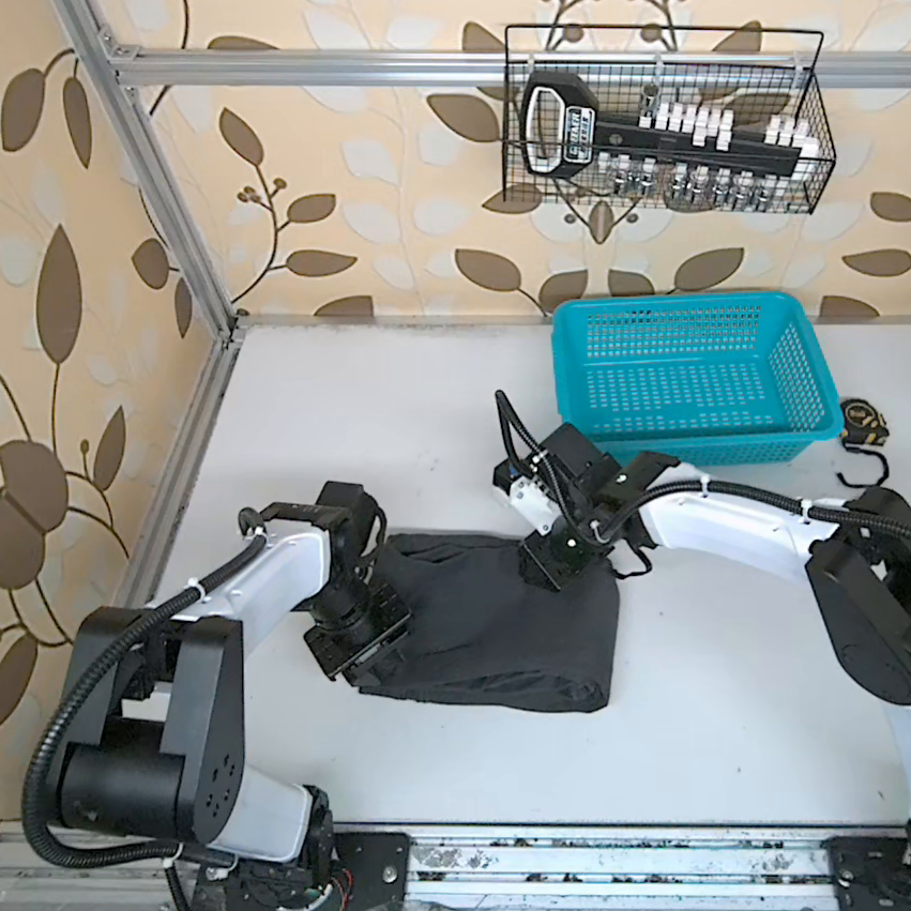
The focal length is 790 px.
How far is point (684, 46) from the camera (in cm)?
93.2
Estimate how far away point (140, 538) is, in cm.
105.0
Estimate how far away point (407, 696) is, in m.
0.857
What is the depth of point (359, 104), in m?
0.985
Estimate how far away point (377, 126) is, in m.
1.015
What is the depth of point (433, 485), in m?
1.046
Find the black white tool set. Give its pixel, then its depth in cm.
(563, 133), 86.6 cm
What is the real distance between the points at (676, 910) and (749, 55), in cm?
91.4
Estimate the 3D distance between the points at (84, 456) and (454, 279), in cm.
55.3
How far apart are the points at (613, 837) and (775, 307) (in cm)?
70.4
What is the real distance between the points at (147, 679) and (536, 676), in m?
0.418
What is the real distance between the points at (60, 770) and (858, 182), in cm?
105.8
